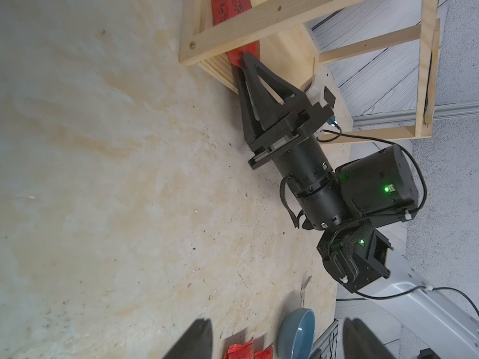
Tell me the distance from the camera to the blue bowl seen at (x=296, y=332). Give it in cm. 42.0 cm
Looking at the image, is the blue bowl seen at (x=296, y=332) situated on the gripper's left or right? right
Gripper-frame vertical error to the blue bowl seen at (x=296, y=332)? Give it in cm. down 31.1 cm
